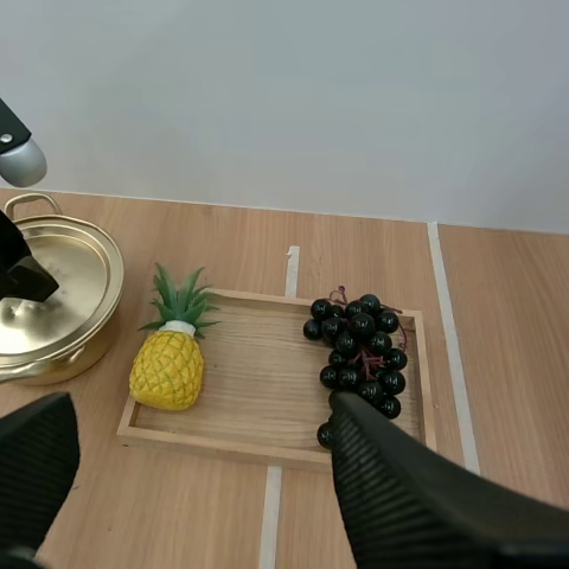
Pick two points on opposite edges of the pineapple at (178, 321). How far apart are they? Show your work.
Actual size ≈ 12.9 cm
Endpoints: (158, 408), (190, 273)
Size in the image = √((190 - 158)² + (408 - 273)²) = 139 px
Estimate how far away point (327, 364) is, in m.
0.434
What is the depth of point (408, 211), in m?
0.551
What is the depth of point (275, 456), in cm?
36.9
